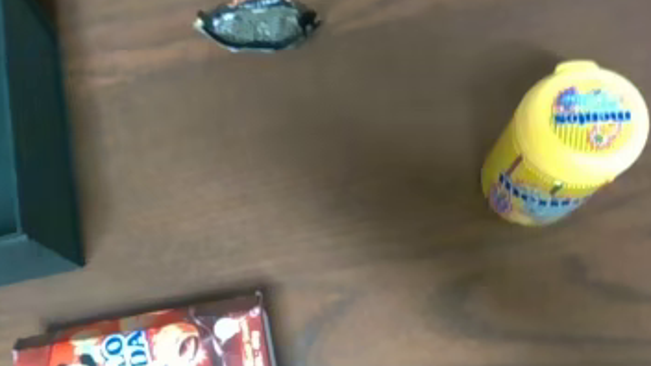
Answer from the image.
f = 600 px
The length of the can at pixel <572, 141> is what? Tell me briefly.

End to end, the can at pixel <572, 141> spans about 9.5 centimeters.

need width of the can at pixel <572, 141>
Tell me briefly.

Side to side, the width of the can at pixel <572, 141> is about 5.4 centimeters.

